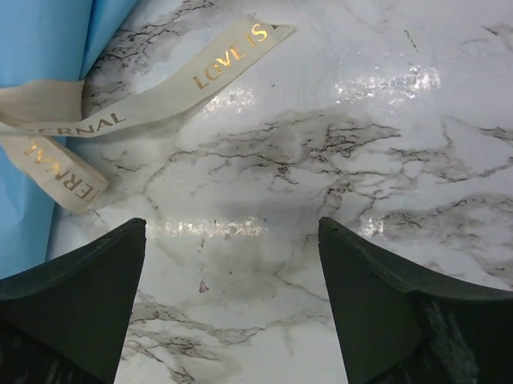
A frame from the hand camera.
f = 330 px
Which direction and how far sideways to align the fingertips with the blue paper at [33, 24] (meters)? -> 0.096 meters left.
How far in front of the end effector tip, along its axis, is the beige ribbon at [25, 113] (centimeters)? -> 5.7 centimeters.
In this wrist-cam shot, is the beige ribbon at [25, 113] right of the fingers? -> No.
